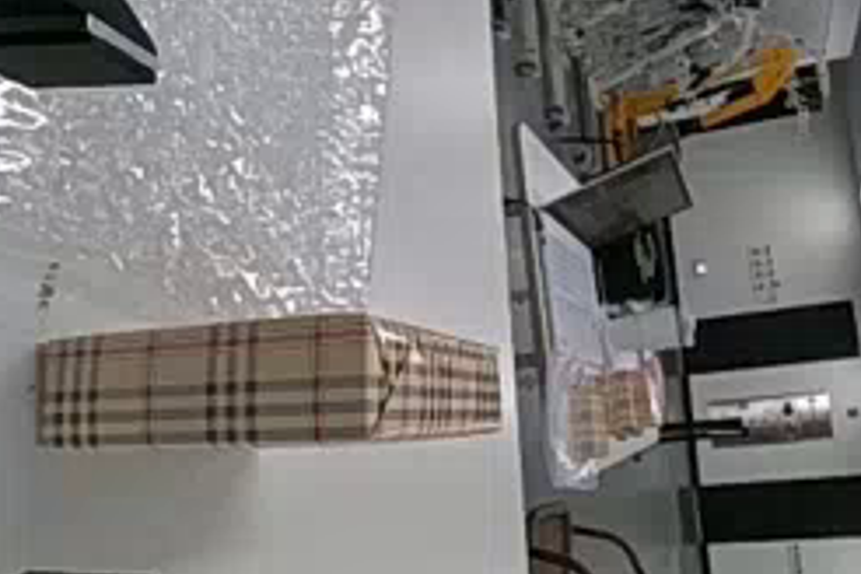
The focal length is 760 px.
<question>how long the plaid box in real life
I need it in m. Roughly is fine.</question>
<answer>0.14 meters</answer>
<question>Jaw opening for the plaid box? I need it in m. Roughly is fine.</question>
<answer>0.03 meters</answer>
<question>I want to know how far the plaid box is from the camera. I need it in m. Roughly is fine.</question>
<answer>0.19 meters</answer>
